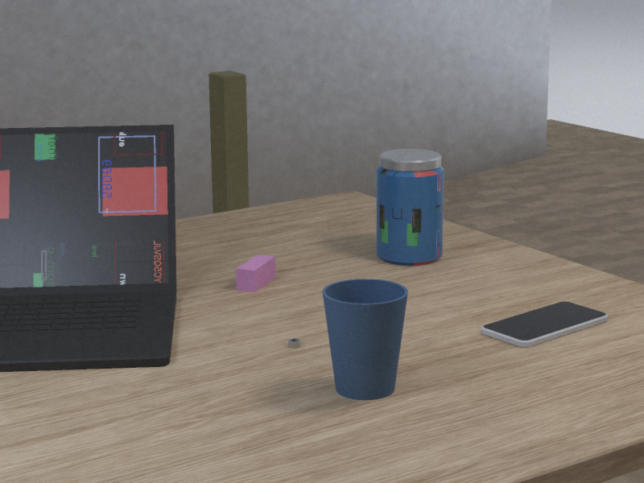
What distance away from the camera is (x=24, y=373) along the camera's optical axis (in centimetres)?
141.8

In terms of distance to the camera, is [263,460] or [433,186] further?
[433,186]

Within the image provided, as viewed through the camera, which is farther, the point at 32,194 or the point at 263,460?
the point at 32,194

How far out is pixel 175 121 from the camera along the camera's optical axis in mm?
5155

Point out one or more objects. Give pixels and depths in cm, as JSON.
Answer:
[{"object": "cup", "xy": [365, 335], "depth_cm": 131.1}, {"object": "jar", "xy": [409, 207], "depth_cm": 175.6}]

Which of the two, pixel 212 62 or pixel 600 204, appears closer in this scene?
pixel 212 62

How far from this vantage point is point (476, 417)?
1295 mm

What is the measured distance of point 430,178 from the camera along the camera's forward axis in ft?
5.751

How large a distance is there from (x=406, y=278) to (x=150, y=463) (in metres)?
0.607

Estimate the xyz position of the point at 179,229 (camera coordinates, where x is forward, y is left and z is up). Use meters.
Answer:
(1.974, 0.206, 0.018)

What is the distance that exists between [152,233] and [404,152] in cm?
35.8

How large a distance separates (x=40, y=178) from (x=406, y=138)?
14.934 ft

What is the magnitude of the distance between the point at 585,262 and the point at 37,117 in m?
2.062

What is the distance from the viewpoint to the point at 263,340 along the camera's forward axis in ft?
4.946

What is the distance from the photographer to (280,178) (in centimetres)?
561.7

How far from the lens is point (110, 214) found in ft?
5.464

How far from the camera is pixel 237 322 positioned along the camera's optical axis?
1.569 metres

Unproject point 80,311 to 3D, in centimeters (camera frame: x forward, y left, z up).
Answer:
(157.2, 27.7, -8.0)
